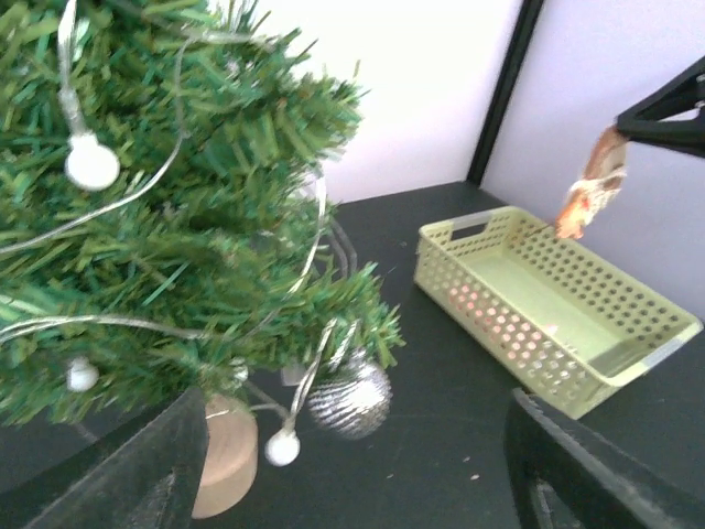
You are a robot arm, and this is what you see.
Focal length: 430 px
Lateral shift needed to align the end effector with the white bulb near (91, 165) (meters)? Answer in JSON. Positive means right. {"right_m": -0.089}
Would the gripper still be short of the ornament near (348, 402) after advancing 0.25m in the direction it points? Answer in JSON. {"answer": false}
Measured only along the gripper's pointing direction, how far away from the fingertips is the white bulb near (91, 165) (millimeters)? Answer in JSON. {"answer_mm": 70}
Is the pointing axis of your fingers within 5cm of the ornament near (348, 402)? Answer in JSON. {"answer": false}
